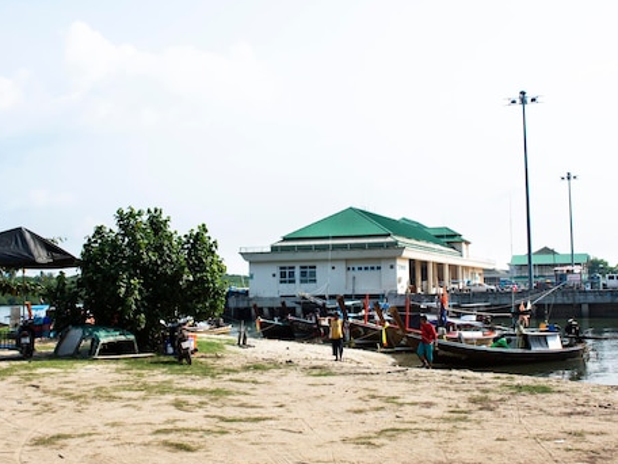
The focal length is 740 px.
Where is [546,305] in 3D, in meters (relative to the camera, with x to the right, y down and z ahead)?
(18.82, 5.86, 58.42)

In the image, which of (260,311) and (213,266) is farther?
(260,311)

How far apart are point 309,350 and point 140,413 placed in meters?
17.0

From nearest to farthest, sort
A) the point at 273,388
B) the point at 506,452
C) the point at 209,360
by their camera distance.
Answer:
the point at 506,452 → the point at 273,388 → the point at 209,360

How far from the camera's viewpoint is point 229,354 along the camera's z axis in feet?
73.2

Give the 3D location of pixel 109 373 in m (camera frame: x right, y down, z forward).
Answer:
(-4.46, 3.16, 16.33)

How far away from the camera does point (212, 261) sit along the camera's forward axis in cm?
2223

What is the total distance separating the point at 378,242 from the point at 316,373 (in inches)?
1779

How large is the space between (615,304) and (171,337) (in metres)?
48.9

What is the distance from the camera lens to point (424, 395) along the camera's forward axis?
14118 millimetres

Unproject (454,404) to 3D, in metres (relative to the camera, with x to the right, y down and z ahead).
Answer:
(2.56, 3.04, 12.93)

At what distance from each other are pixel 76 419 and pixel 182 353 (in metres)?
7.78

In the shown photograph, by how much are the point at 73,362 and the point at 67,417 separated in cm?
725

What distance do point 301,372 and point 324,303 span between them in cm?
3225

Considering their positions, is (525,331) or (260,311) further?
(260,311)

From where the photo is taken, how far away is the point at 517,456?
884 centimetres

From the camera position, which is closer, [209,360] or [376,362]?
[209,360]

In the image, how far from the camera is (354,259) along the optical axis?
6292 centimetres

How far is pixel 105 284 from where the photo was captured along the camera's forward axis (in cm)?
2054

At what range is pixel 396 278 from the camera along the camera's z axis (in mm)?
62043

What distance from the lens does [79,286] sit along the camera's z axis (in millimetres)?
21079

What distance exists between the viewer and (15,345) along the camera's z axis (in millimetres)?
20696

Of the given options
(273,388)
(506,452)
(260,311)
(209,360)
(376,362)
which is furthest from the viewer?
(260,311)
